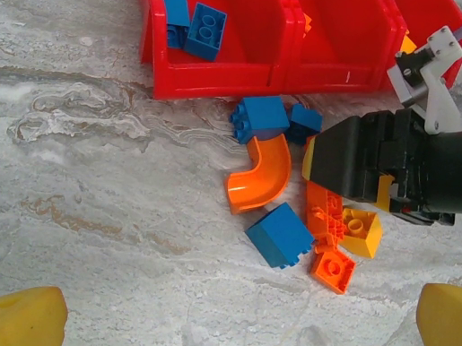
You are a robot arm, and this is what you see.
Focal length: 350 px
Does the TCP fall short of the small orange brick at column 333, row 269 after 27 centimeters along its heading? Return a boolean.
False
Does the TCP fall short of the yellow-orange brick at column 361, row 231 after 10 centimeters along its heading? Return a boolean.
True
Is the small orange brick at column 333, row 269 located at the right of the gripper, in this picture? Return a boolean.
True
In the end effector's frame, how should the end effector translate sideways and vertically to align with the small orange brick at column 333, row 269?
Right by 82 millimeters, then down by 134 millimeters.
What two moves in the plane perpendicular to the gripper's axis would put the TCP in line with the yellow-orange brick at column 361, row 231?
Right by 107 millimeters, then down by 107 millimeters.
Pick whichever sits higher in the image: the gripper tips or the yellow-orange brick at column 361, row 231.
The yellow-orange brick at column 361, row 231.
